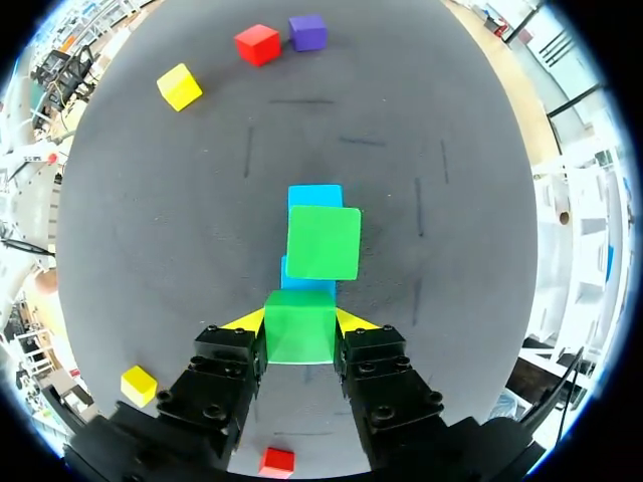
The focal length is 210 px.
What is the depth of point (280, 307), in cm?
8.2
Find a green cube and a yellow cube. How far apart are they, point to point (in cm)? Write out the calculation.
Green cube: pixel (323, 233), depth: about 8.6 cm
Yellow cube: pixel (179, 89), depth: about 12.6 cm
Offset across the image: about 17.0 cm
Depth offset = 12.6 - 8.6 = 4.0 cm
Distance = sqrt(offset across the image^2 + depth offset^2) = sqrt(17.0^2 + 4.0^2) = 17.5 cm
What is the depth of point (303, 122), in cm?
14.8
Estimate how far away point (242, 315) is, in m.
0.142
